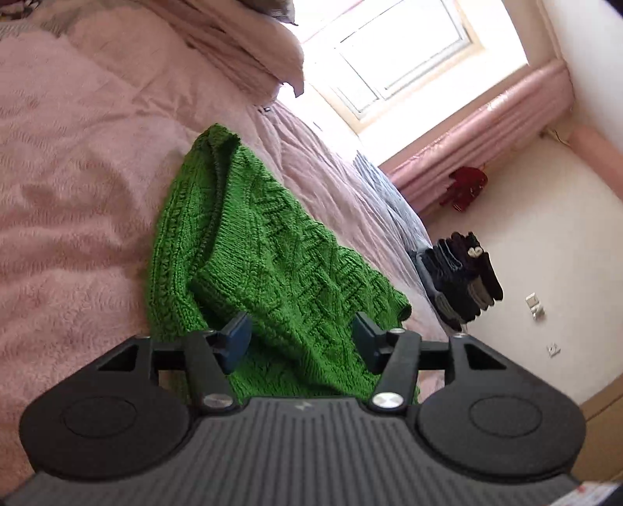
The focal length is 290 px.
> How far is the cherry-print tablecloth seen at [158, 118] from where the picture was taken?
I don't see a cherry-print tablecloth.
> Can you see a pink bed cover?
yes
